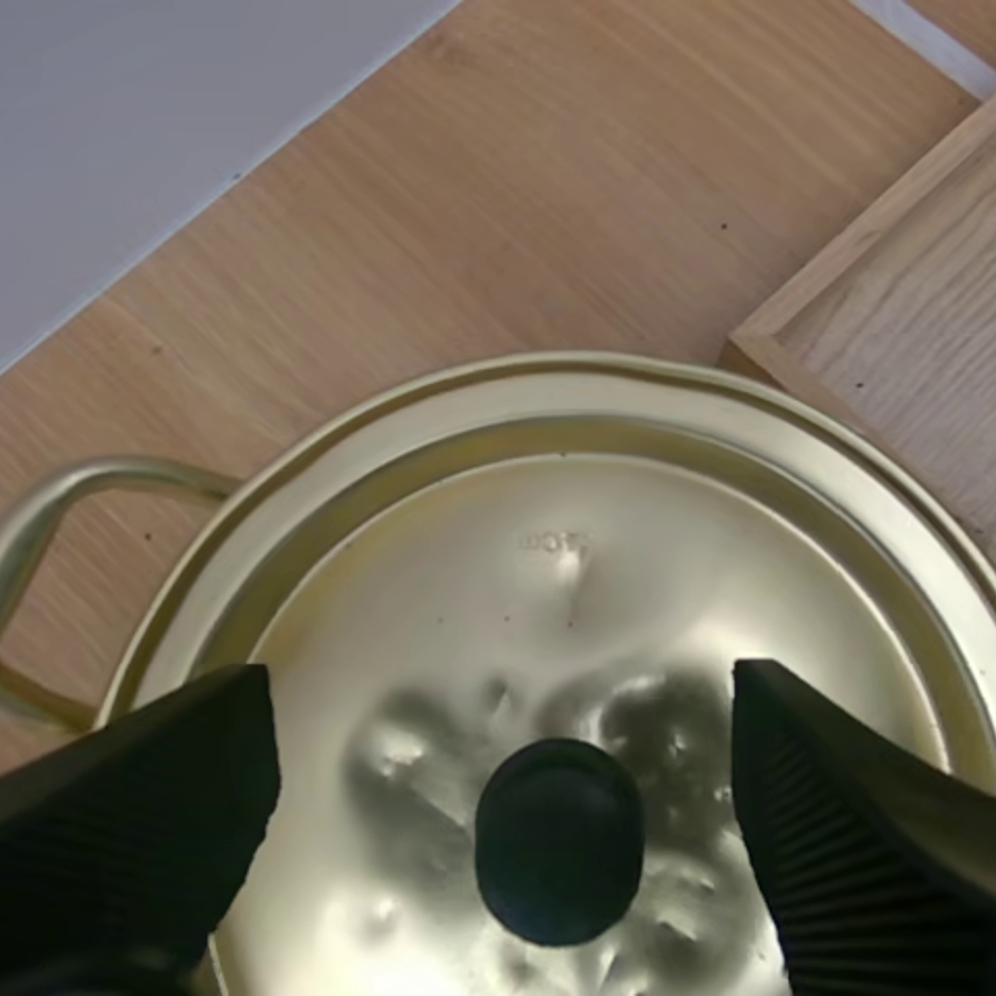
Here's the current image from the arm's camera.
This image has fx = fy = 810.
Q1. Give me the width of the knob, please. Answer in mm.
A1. ~23 millimetres.

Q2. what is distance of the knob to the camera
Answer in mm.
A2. ~109 millimetres.

